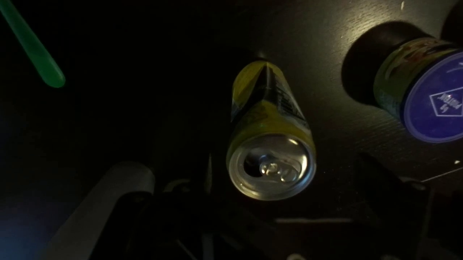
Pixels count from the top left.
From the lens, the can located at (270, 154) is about 0.161 m away.
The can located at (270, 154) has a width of 0.052 m.
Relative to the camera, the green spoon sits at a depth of 0.267 m.
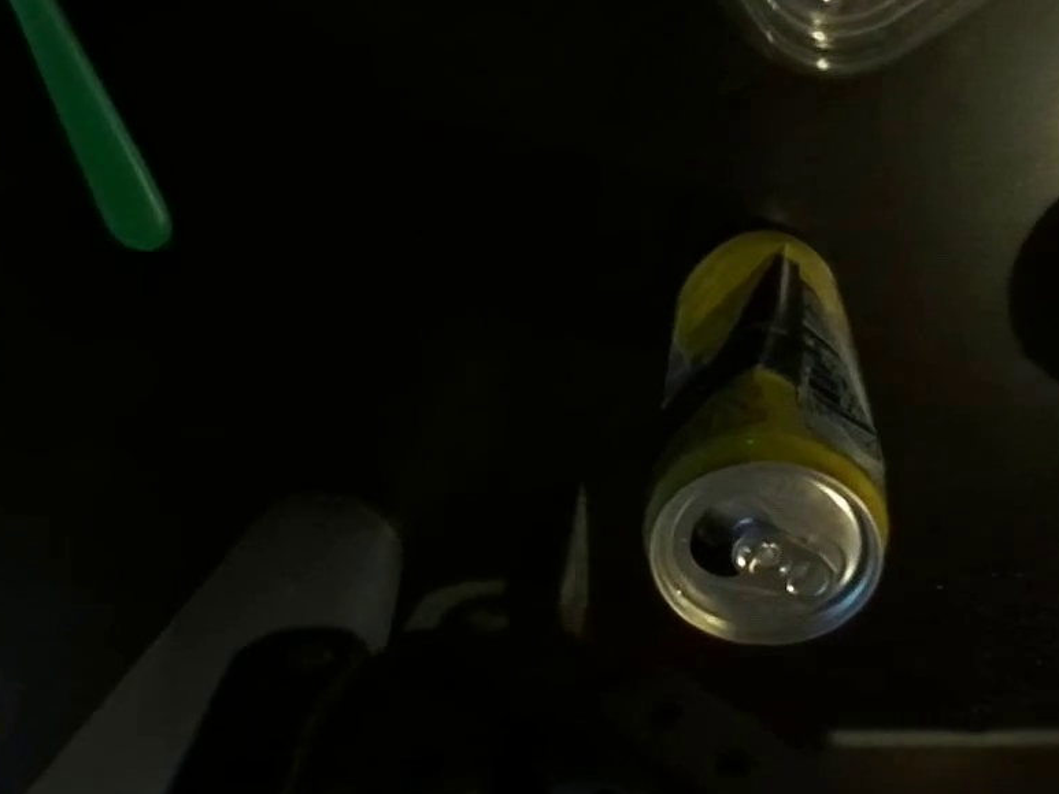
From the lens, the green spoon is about 0.333 m away.
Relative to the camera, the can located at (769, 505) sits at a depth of 0.228 m.
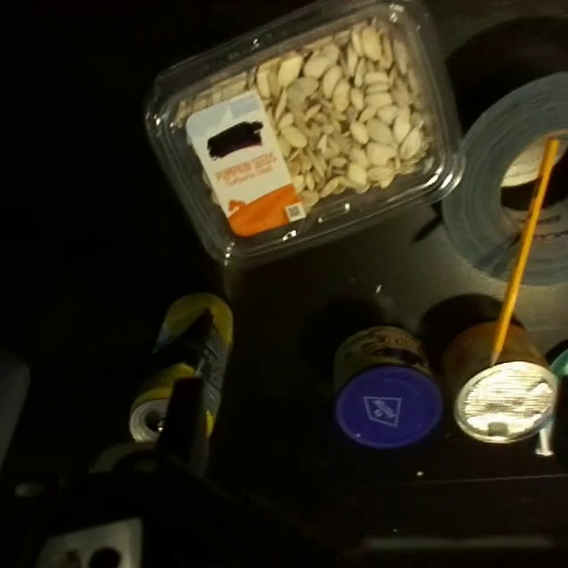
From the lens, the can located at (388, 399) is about 0.530 m away.
